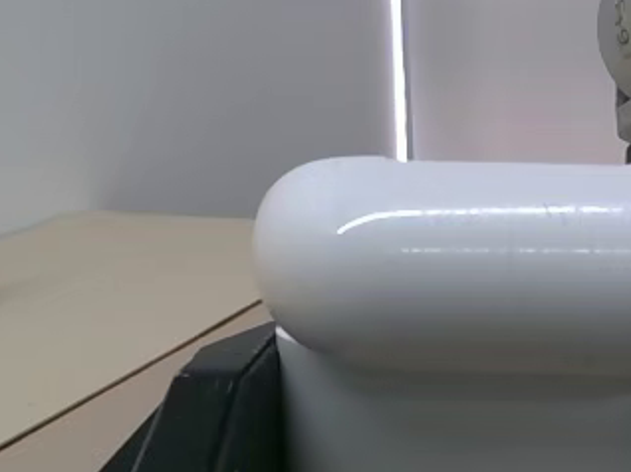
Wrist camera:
Q: So how far away from us is the case at column 508, row 346 in this picture in centimeters? Roughly is fine. Tell me briefly.
A: 7 cm or so.
Q: Camera-to-surface at column 431, row 363 range in centimeters? Roughly is fine. Tell me briefly.
A: 8 cm or so.
Q: Please verify whether the lens is less than 30 cm from the surface at column 28, row 413. Write 1 for yes and 0 for no.
A: 0
Q: With the surface at column 602, row 385 as zero, what's the depth of the surface at column 52, row 231 in centimeters? Roughly is fine. Tell me briefly.
A: Around 79 cm, I think.
